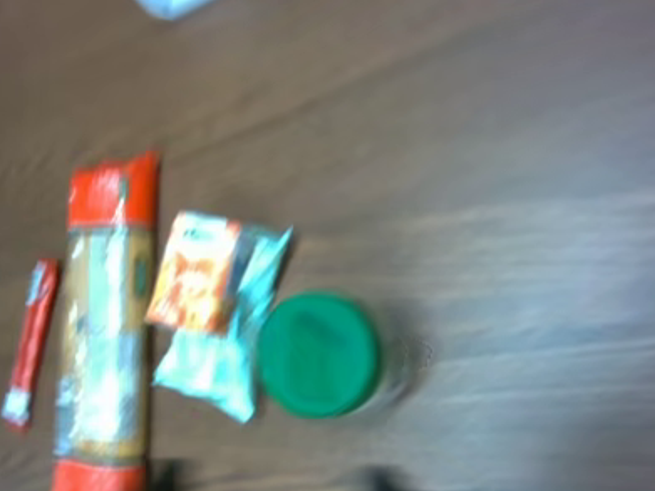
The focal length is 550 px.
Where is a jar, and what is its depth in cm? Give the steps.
Pixel: (334, 366)
Edge pixels: (313, 292), (346, 415)
Span in pixels = sqrt((346 - 313)^2 + (415 - 292)^2) = 127 px
True span ≈ 6.4 cm
Distance = focal length * true span / span in pixels = 550 * 6.4 / 127 = 27.7 cm
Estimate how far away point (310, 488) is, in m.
0.358
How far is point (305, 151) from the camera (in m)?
0.391
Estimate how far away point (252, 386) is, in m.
0.373
